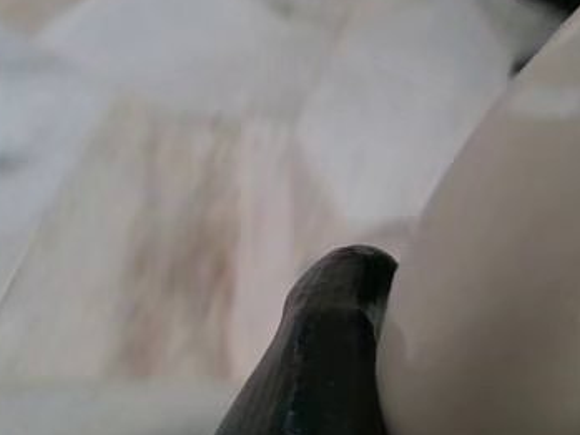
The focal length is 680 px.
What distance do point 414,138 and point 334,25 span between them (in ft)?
0.656

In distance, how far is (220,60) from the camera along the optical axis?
89.5 centimetres

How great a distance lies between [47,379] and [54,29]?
440 millimetres

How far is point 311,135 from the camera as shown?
87.5 cm

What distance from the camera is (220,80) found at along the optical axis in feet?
2.898

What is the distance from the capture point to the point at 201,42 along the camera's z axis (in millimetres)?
900

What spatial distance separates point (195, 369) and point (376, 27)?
542 mm

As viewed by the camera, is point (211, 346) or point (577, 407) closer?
point (577, 407)

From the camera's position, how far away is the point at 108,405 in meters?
0.703

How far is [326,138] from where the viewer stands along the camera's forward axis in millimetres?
878

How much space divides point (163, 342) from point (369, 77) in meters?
0.451

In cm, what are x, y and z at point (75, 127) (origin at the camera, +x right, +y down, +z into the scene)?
(-25.5, -10.8, 83.5)

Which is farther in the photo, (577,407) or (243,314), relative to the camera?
(243,314)

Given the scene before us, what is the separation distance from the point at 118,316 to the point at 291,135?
30.9 cm

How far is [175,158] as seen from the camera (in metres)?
0.835

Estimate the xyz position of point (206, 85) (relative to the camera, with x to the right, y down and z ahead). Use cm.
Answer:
(-10.5, -16.8, 87.8)

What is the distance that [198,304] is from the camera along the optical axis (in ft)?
2.524

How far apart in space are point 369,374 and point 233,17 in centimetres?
91.4

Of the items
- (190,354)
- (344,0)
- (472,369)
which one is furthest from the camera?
(344,0)

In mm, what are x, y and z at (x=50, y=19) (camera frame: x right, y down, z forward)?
(-299, -249, 881)

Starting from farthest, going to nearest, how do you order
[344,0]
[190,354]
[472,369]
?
[344,0] → [190,354] → [472,369]

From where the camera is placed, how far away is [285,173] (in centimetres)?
84.9

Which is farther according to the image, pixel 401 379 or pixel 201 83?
pixel 201 83
